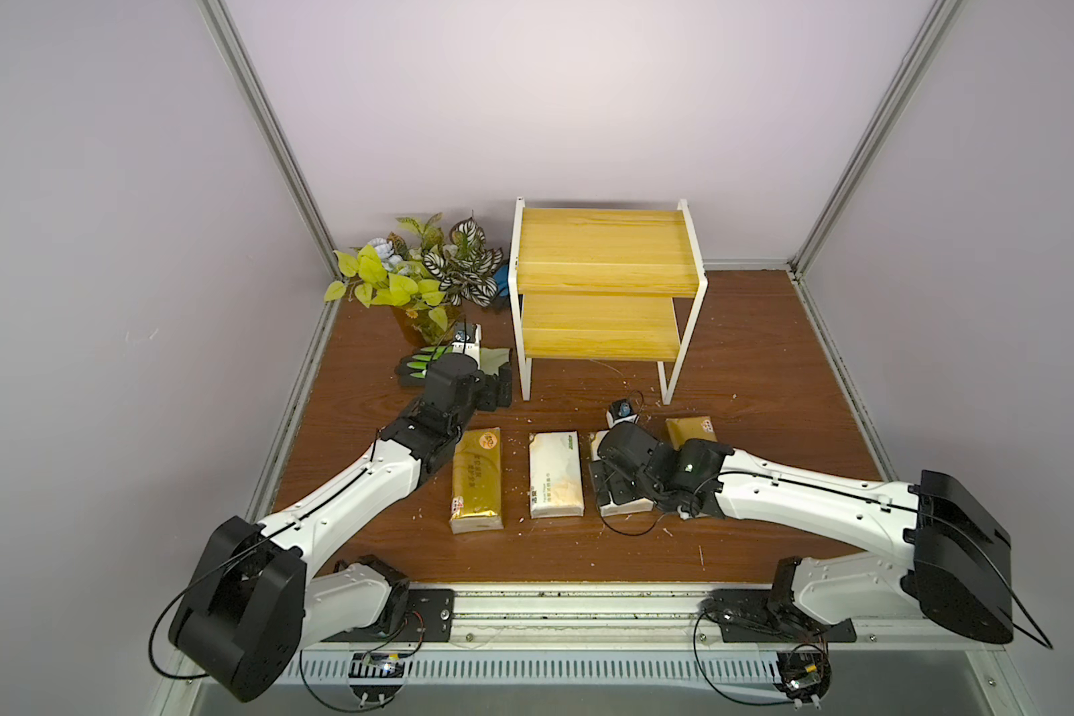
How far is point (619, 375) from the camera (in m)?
1.03
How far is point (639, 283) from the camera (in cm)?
74.9
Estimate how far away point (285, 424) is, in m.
1.02
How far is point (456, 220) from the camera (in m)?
0.97
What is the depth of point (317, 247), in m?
1.18
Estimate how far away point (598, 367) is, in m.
1.05
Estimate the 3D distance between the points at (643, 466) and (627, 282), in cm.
27.6
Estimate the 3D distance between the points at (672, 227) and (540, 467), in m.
0.48
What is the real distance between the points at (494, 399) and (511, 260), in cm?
22.2
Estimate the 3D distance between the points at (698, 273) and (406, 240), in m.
0.59
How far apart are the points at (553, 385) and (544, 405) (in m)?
0.05
